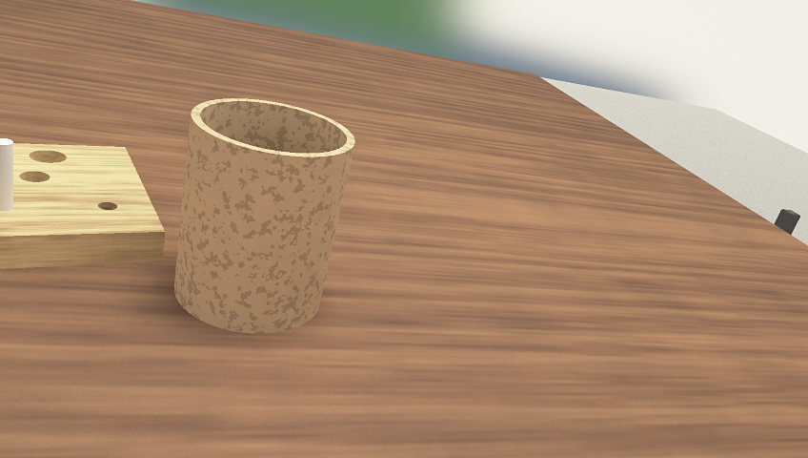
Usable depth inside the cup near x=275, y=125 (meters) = 0.071
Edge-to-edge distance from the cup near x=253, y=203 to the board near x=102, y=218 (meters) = 0.011
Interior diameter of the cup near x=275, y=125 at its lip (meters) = 0.055
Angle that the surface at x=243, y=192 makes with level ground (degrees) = 90
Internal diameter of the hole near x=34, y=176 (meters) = 0.012
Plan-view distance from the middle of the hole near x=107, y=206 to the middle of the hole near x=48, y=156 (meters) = 0.058
